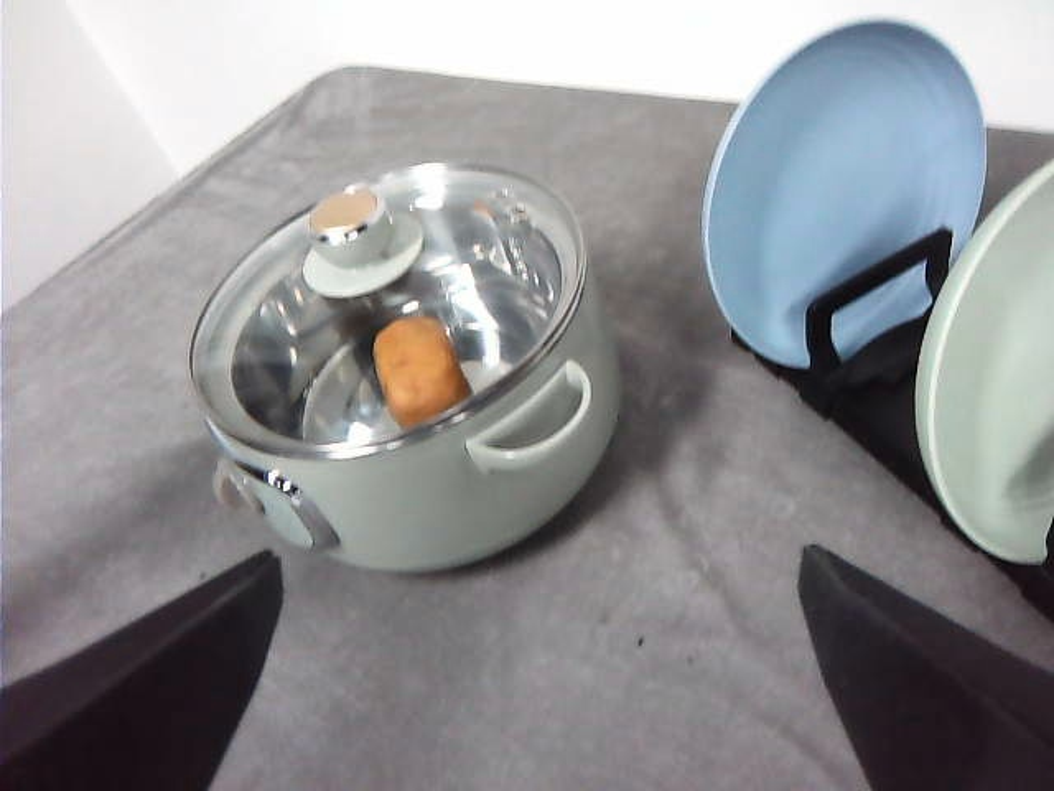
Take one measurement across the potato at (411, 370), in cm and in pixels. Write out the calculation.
Physical size ≈ 4.9 cm
Edge pixels: (381, 383), (455, 352)
Size in pixels = √((455 - 381)² + (383 - 352)²) = 80 px
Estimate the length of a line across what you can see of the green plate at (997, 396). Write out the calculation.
Physical size ≈ 15.4 cm
Edge pixels: (984, 219), (984, 549)
Size in pixels = 549 - 219 = 330 px
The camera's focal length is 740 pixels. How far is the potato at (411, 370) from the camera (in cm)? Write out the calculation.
Depth = focal length · physical size / size in pixels = 740 · 4.9 / 80 = 45.3 cm
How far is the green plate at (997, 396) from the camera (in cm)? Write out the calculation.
Depth = focal length · physical size / size in pixels = 740 · 15.4 / 330 = 34.5 cm
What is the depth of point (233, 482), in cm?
42.2
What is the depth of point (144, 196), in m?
1.523
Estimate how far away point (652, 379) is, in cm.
52.8
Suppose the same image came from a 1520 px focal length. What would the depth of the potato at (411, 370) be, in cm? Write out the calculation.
Depth = focal length · physical size / size in pixels = 1520 · 4.9 / 80 = 93.1 cm
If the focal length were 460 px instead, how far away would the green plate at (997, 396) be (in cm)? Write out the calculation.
Depth = focal length · physical size / size in pixels = 460 · 15.4 / 330 = 21.5 cm
